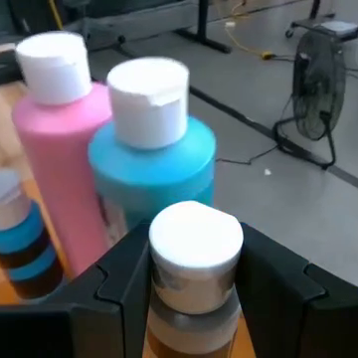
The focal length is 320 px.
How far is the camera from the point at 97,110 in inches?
5.45

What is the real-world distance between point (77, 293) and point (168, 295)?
3.8 centimetres

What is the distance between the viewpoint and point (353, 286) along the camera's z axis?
0.065 metres

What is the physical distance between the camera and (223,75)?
8.273 feet

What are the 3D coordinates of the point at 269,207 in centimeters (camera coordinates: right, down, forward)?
(40.4, 12.8, 147.0)

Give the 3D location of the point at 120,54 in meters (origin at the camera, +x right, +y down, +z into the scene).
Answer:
(-0.517, -1.097, 2.824)

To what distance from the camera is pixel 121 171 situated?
0.366 ft

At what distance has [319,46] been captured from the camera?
1508 millimetres

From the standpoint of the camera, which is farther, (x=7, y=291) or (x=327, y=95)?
(x=327, y=95)

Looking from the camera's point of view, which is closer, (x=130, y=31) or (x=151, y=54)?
(x=151, y=54)

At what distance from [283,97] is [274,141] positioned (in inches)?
22.26

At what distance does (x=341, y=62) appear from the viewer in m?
1.443

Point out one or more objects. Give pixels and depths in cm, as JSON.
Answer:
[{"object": "pink bottle", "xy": [64, 170], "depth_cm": 14.3}]

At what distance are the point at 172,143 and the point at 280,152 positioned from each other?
1759mm

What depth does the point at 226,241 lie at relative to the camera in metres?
0.089

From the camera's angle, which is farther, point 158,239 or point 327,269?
point 327,269

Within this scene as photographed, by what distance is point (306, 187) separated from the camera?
1.568m

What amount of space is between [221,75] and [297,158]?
109.3cm
